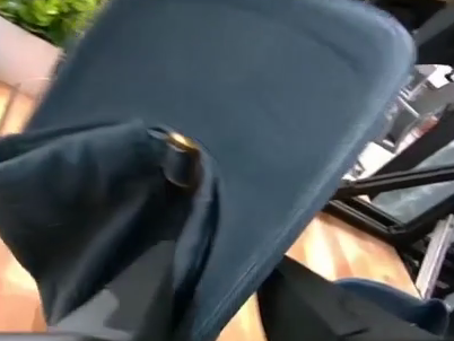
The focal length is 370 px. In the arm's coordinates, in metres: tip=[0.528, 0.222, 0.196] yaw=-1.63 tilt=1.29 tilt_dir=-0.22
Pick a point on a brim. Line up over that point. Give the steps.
Brim: pixel (276, 116)
Going straight down, the gripper lands at: (220, 262)
Gap right in the image ≈ -0.004 m
Gap up in the image ≈ 0.021 m
Image right, in the arm's axes = (cos(yaw), sin(yaw)) = (cos(-1.63), sin(-1.63)) = (-0.059, -0.998)
Image up, in the arm's axes = (-sin(yaw), cos(yaw)) = (0.998, -0.059)
Move = gap right * image right + gap up * image up = -0.004 * (-0.059, -0.998) + 0.021 * (0.998, -0.059) = (0.021, 0.003) m
New position = tip + move = (0.528, 0.222) + (0.021, 0.003) = (0.549, 0.225) m
Length of the move = sqrt(0.021^2 + 0.003^2) = 0.021 m
Lined up before the move (within 0.02 m)? 0.021 >= 0.02, so no
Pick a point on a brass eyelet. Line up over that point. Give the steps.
Brass eyelet: pixel (183, 162)
Going straight down, the gripper lands at: (220, 262)
Gap right in the image ≈ -0.019 m
Gap up in the image ≈ 0.022 m
Image right, in the arm's axes = (cos(yaw), sin(yaw)) = (cos(-1.63), sin(-1.63)) = (-0.059, -0.998)
Image up, in the arm's axes = (-sin(yaw), cos(yaw)) = (0.998, -0.059)
Move = gap right * image right + gap up * image up = -0.019 * (-0.059, -0.998) + 0.022 * (0.998, -0.059) = (0.023, 0.018) m
New position = tip + move = (0.528, 0.222) + (0.023, 0.018) = (0.551, 0.240) m
Length of the move = sqrt(0.023^2 + 0.018^2) = 0.029 m
Lined up before the move (within 0.02 m)? 0.029 >= 0.02, so no
